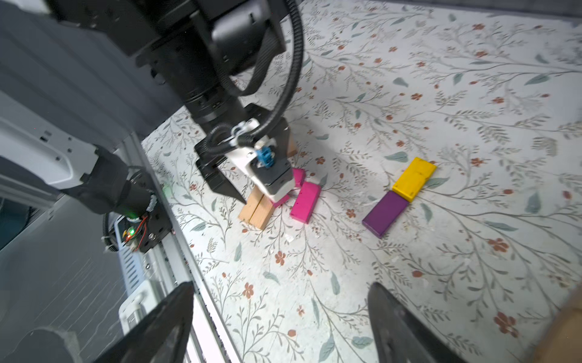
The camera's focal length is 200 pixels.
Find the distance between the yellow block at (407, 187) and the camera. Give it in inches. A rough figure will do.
About 11 in

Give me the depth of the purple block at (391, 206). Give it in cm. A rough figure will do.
About 28 cm

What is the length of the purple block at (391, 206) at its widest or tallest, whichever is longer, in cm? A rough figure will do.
About 6 cm

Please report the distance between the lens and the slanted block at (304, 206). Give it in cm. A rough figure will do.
About 32 cm

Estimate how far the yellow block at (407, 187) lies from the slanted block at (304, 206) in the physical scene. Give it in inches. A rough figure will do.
About 6 in

